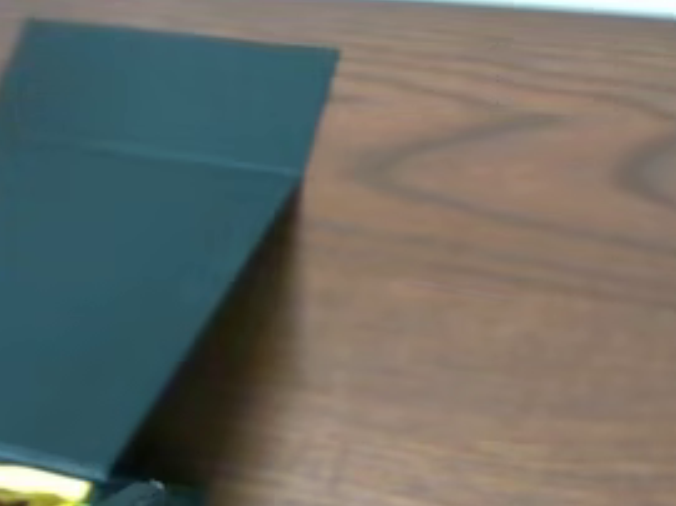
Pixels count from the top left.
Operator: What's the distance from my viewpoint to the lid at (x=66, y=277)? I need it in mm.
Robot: 412 mm
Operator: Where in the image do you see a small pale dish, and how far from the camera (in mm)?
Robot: I don't see the small pale dish anywhere in the frame.
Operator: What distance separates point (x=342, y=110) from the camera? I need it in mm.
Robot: 448 mm
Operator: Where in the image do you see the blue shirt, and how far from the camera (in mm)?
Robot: This image doesn't seem to have a blue shirt in it.
